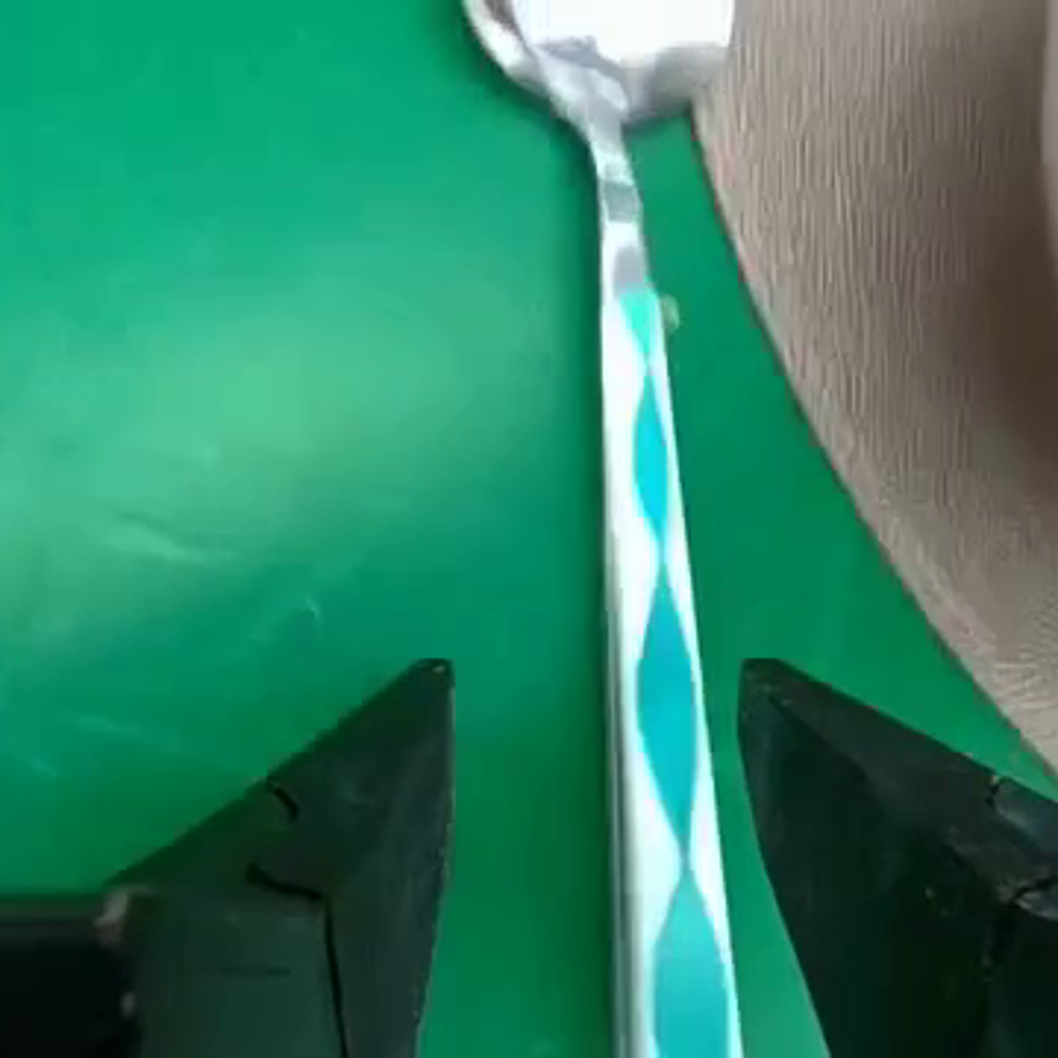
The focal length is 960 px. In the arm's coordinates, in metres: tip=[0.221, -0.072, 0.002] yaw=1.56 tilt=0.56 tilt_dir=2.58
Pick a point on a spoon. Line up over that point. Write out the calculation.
Spoon: at (645, 504)
Where the gripper would land: (561, 699)
Error right in the image: about 0.011 m
Error up in the image: about 0.026 m
Image right, in the arm's axes = (cos(yaw), sin(yaw)) = (cos(1.56), sin(1.56)) = (0.011, 1.000)
Image up, in the arm's axes = (-sin(yaw), cos(yaw)) = (-1.000, 0.011)
Move = error right * image right + error up * image up = 0.011 * (0.011, 1.000) + 0.026 * (-1.000, 0.011) = (-0.026, 0.011) m
Goal = tip + move = (0.221, -0.072) + (-0.026, 0.011) = (0.195, -0.061) m
Length of the move = sqrt((-0.026)^2 + 0.011^2) = 0.028 m
Already lined up (within 0.02 m)? 0.028 >= 0.02, so no
